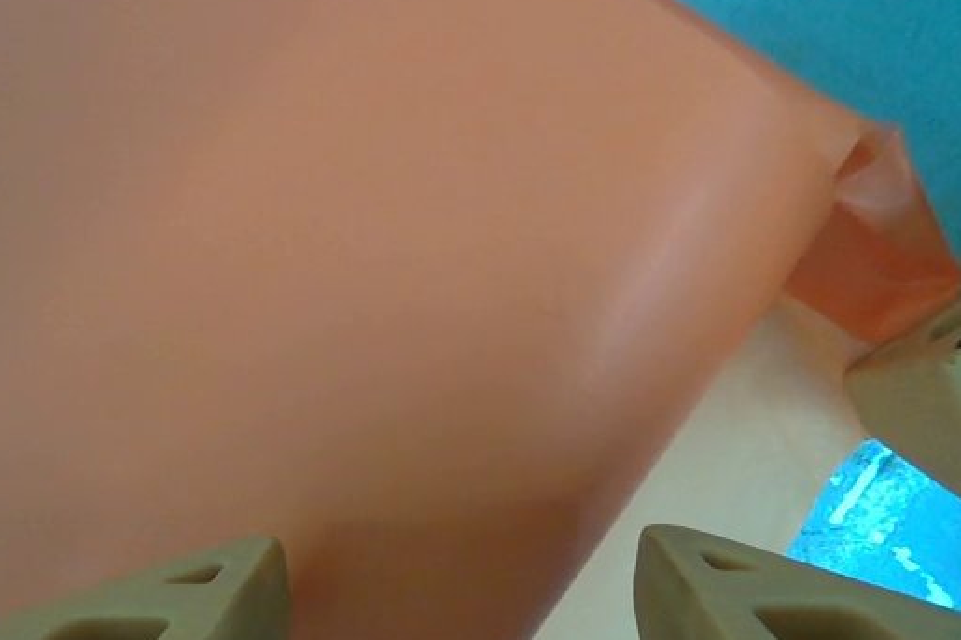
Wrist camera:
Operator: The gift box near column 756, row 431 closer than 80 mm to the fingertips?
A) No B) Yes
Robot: A
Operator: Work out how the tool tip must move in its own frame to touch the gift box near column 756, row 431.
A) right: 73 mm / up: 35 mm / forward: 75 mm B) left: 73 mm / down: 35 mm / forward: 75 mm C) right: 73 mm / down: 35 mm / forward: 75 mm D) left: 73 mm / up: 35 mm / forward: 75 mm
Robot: C
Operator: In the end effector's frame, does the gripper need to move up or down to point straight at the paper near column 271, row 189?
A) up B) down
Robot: A
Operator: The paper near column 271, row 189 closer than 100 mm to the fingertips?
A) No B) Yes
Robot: B
